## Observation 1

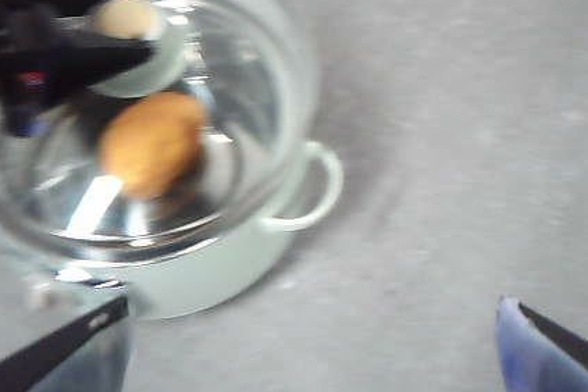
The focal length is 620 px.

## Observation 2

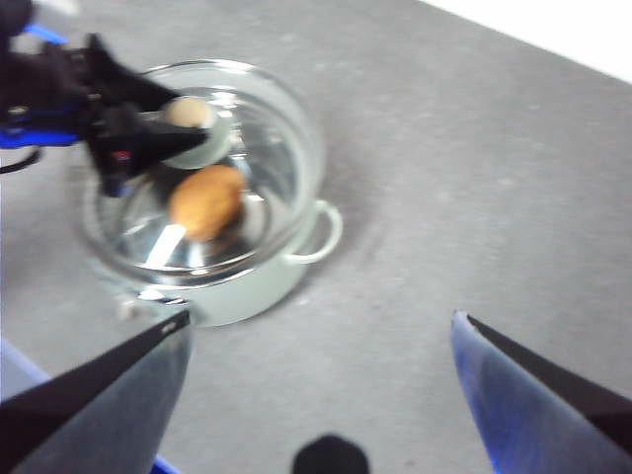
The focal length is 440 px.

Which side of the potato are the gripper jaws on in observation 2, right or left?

right

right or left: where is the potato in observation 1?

left

